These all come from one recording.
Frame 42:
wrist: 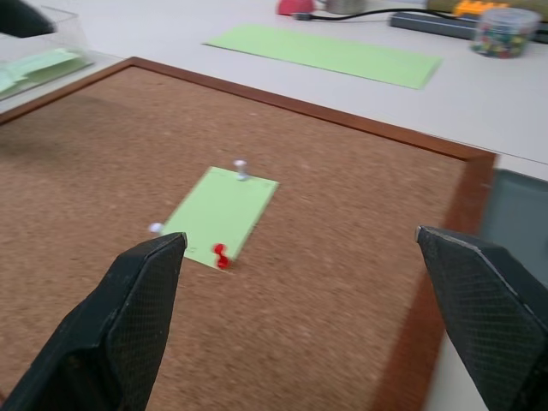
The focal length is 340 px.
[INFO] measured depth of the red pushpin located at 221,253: 17.5 centimeters
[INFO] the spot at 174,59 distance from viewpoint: 42.9 centimeters
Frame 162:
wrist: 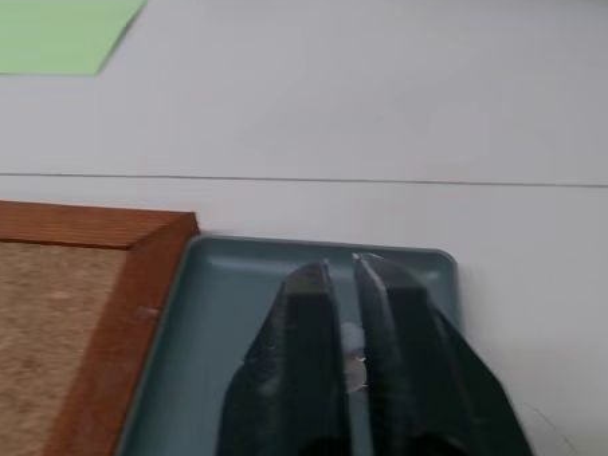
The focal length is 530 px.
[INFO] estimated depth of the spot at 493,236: 19.6 centimeters
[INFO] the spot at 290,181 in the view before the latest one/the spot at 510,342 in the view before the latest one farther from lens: the spot at 290,181 in the view before the latest one
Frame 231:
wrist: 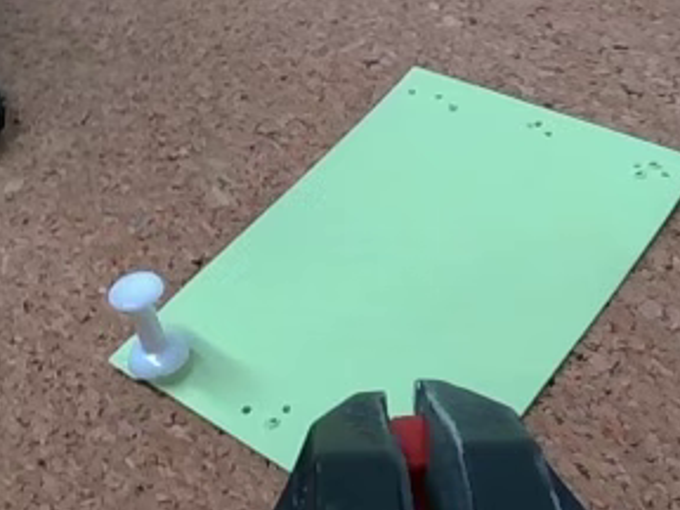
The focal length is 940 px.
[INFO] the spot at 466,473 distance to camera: 7.8 centimeters
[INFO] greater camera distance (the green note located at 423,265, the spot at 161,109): the spot at 161,109
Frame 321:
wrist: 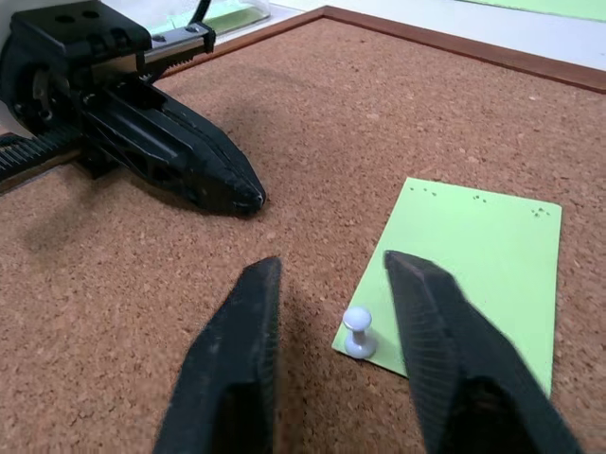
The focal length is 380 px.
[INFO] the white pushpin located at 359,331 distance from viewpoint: 8.9 centimeters
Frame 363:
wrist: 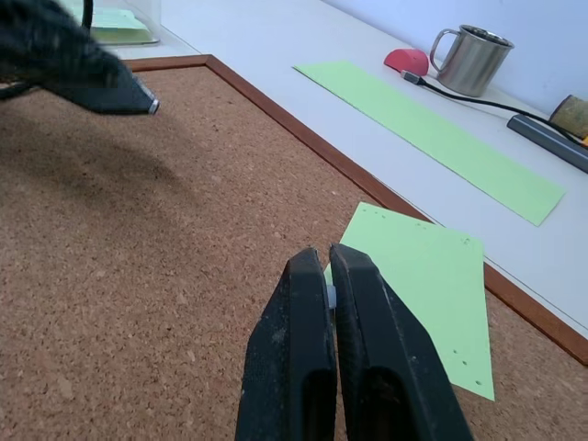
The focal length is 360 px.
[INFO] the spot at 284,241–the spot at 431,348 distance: 13.0 centimeters
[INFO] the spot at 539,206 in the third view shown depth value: 13.9 centimeters
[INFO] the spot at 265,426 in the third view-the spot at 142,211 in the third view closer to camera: the spot at 265,426 in the third view
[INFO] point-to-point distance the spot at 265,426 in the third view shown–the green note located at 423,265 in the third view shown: 3.4 centimeters
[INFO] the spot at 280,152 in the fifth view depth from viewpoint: 25.1 centimeters
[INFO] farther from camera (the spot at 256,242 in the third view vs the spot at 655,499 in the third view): the spot at 256,242 in the third view
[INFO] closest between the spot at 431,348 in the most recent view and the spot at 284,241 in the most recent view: the spot at 431,348 in the most recent view
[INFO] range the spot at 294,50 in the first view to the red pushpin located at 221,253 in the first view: 35.2 centimeters
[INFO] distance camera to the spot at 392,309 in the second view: 7.4 centimeters
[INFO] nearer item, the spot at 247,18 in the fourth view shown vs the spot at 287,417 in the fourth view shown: the spot at 287,417 in the fourth view shown
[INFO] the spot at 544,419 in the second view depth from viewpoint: 14.6 centimeters
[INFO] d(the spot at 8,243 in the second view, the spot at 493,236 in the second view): 17.3 centimeters
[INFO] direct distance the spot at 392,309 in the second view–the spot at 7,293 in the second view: 14.3 centimeters
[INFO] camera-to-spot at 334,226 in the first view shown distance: 19.8 centimeters
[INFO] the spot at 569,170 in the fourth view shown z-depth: 13.6 centimeters
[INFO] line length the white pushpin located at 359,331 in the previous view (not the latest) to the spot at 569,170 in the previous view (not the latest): 10.8 centimeters
